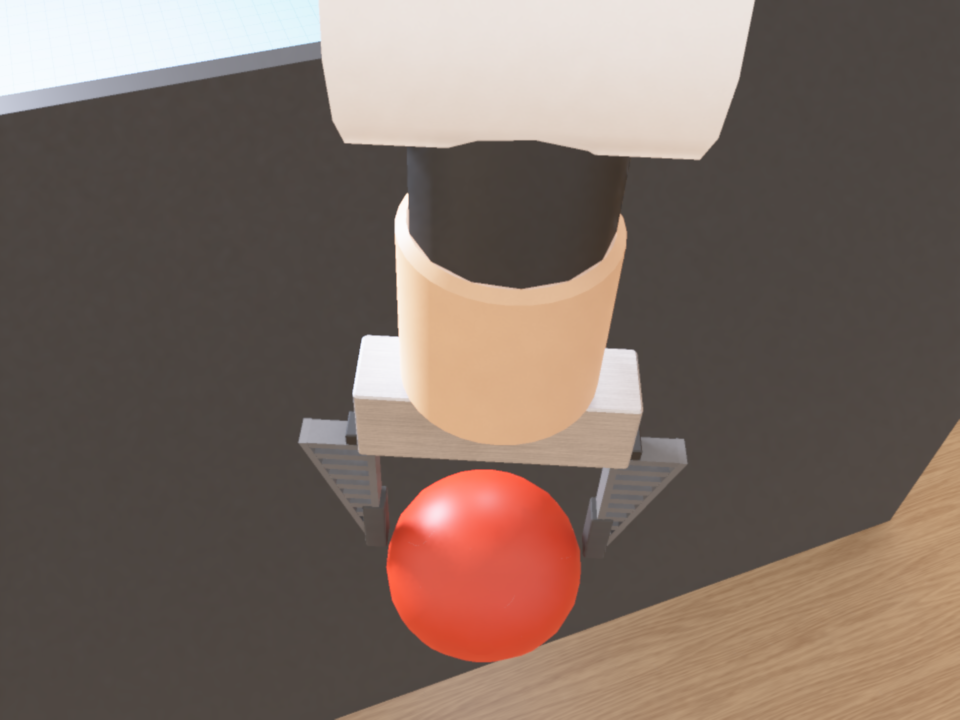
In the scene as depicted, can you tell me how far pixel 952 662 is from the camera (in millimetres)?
1448

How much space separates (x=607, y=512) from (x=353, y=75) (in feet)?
0.745

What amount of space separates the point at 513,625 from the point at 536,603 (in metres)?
0.012

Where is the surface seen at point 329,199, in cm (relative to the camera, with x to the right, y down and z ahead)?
(-10.8, -11.5, 66.9)

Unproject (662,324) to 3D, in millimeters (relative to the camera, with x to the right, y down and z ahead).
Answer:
(183, -36, 933)

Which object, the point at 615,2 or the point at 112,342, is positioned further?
the point at 112,342

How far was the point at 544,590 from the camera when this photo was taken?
365mm

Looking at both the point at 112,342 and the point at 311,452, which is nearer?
the point at 311,452

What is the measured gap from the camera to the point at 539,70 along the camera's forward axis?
0.618 feet

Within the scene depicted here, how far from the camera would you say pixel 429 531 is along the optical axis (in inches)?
14.54

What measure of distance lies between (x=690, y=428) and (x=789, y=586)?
0.567 metres

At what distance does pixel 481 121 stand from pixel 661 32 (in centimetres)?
4.2

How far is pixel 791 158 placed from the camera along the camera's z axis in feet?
2.688

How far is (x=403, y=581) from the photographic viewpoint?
1.225ft

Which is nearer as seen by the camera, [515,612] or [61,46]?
[515,612]

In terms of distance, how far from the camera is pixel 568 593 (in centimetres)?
37.7

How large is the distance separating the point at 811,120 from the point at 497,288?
0.641 metres

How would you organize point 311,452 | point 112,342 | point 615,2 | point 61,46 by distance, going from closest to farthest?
1. point 615,2
2. point 311,452
3. point 112,342
4. point 61,46

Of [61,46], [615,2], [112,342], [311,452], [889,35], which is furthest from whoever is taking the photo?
[61,46]

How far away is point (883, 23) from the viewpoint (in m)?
0.740

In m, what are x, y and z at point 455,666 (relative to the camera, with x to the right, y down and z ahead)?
(-0.036, 0.456, 1.385)

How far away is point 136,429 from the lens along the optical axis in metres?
0.770

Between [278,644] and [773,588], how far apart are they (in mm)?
824
